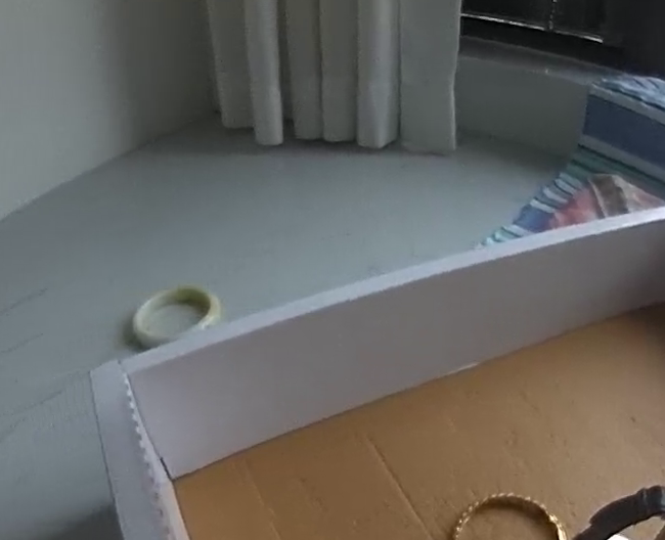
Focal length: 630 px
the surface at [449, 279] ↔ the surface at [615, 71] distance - 21.7 in
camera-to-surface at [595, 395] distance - 17.9 in
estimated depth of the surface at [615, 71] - 31.2 in
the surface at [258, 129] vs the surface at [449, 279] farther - the surface at [258, 129]
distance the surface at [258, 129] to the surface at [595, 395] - 25.3 in
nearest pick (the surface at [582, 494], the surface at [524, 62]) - the surface at [582, 494]
